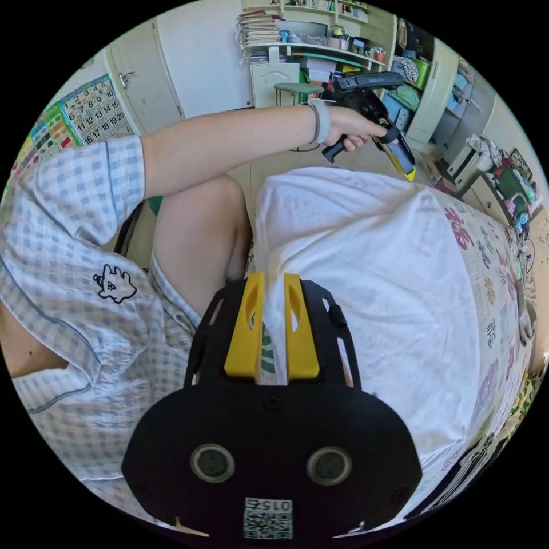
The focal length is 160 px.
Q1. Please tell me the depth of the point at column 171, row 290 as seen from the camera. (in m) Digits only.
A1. 0.281

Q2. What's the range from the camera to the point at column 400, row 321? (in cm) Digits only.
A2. 14.6

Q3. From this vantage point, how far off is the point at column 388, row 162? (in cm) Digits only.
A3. 96.4

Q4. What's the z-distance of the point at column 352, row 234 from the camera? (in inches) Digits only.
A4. 6.7

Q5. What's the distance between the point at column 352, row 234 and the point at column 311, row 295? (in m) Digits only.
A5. 0.119

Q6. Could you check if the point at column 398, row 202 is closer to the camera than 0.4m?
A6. Yes

